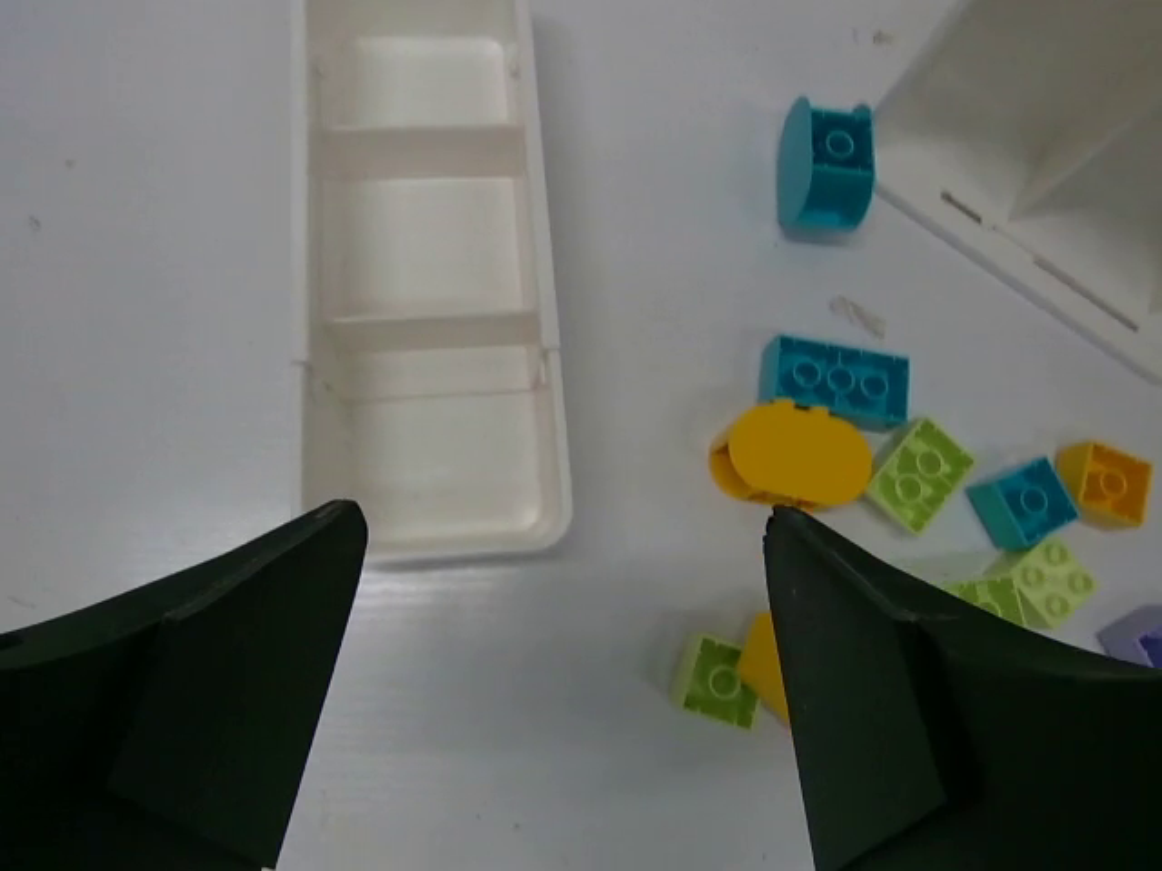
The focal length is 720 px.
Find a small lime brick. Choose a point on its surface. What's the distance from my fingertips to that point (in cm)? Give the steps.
Where the fingertips would meet: at (552, 522), depth ≈ 14.9 cm
Small lime brick: at (712, 690), depth ≈ 28.6 cm
Forward = object depth - fingertip depth = 28.6 - 14.9 = 13.7 cm
Right of the fingertips ≈ 5.9 cm
Down from the fingertips ≈ 8.3 cm
Total distance = √(forward² + right² + down²) = √(13.7² + 5.9² + 8.3²) = 17.1 cm
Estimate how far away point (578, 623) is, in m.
0.307
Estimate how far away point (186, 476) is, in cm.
30.4
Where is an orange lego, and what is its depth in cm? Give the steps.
Location: (1108, 479)
Edge pixels: (1095, 524), (1107, 444)
Apparent size = √((1107 - 1095)² + (524 - 444)²) = 81 px
Physical size ≈ 3.7 cm
Distance = focal length · physical size / apparent size = 720 · 3.7 / 81 = 32.9 cm
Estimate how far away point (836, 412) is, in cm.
31.8
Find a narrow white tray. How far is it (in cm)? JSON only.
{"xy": [433, 412], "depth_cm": 31.7}
